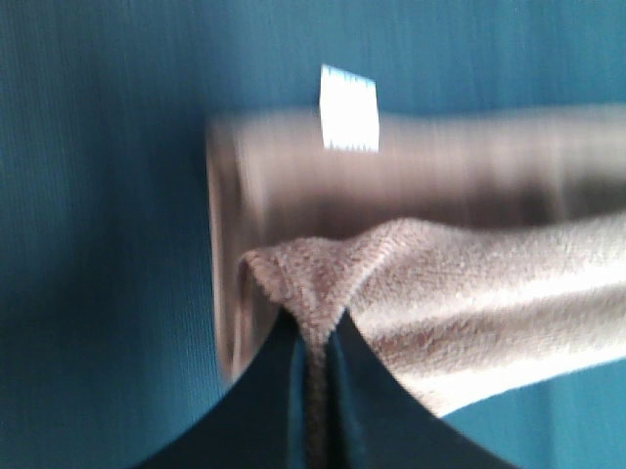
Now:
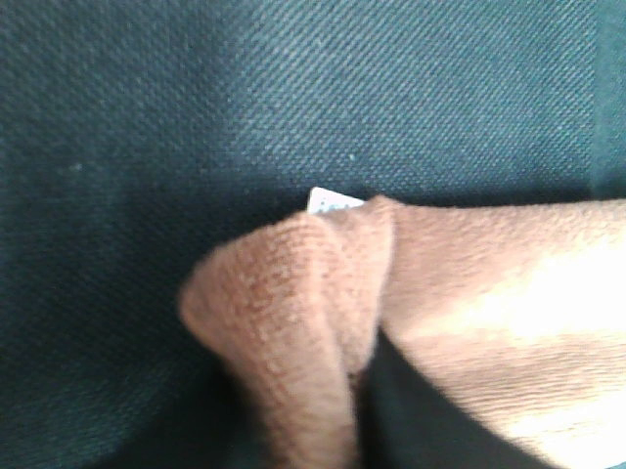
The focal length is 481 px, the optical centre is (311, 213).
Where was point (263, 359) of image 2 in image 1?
moved
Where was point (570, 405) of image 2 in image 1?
[538, 280]
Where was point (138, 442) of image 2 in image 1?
on the gripper
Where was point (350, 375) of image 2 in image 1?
moved
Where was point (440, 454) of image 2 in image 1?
on the gripper
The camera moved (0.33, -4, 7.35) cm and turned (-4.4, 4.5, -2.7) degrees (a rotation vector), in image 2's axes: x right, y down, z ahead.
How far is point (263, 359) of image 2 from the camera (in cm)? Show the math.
Match in image 1: it moved, so can't triangulate
Depth: about 8.4 cm
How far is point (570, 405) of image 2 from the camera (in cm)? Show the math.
Match in image 1: (538, 280)
Lens distortion: small
With the camera's turn undone = (538, 280) rotated by (4.4, -4.5, 2.7) degrees = (489, 250)
Parallax in y = 250 - 405 = -155 px
Pixels from centre = 250 - 213 = 37 px
Depth = (focal length * move down - pixels from centre * move ahead) / parallax = (481 * (-4) - 37 * 7.35) / (-155) = (-1924 - 271.95) / (-155) = -2195.95 / (-155) = 14.2 cm
